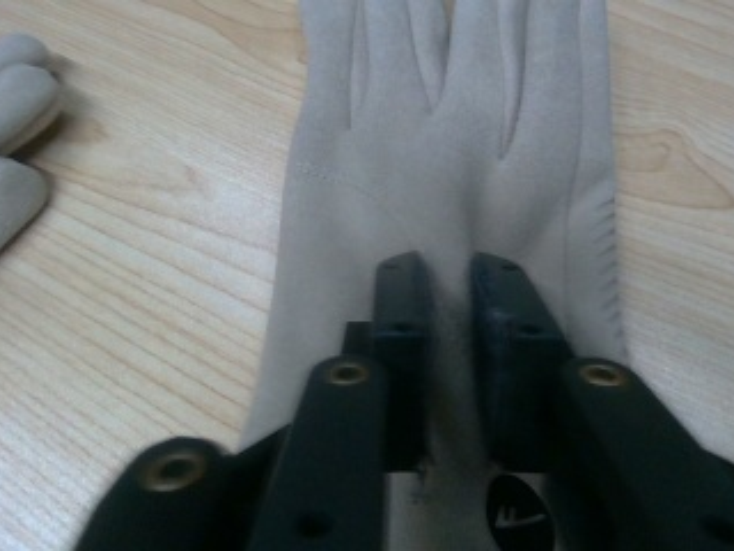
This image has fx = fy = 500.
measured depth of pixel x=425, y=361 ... 8 cm
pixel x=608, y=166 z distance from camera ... 12 cm
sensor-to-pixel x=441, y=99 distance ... 13 cm
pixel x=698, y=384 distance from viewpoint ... 10 cm
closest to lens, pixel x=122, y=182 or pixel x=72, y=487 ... Pixel x=72, y=487
